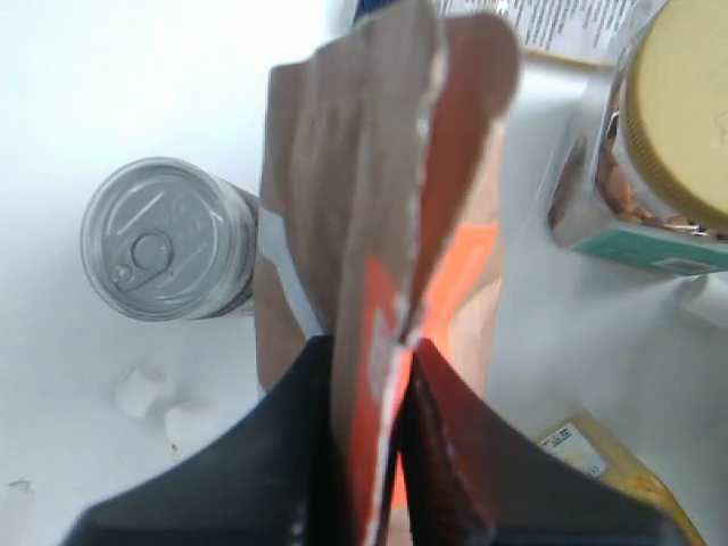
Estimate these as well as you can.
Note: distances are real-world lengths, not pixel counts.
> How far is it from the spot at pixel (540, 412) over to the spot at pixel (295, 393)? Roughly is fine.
29 centimetres.
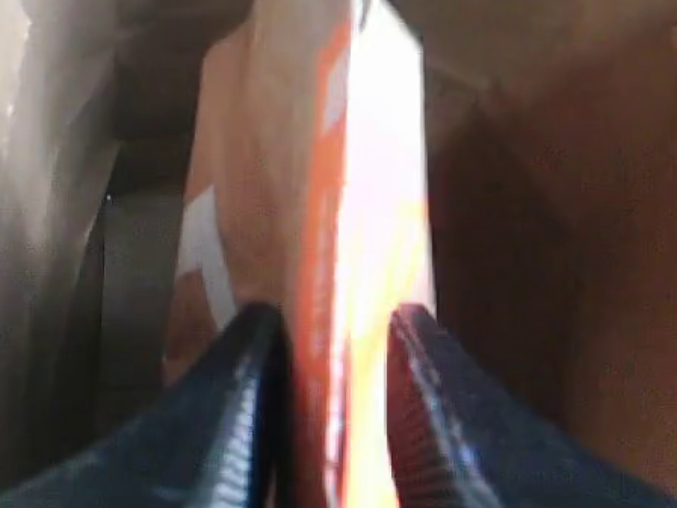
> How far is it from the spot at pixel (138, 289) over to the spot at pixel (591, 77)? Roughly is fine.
21 centimetres.
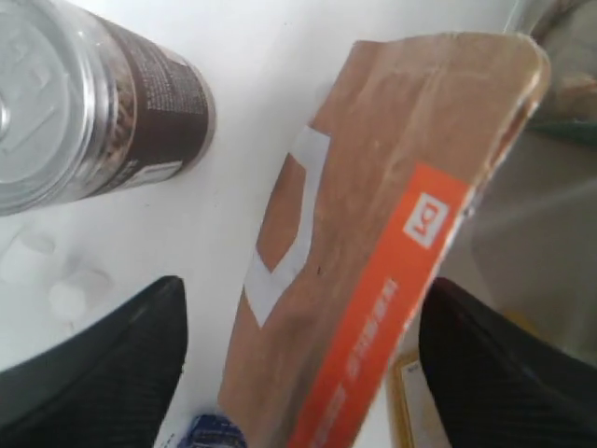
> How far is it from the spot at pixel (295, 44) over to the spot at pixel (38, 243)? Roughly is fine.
20 centimetres.
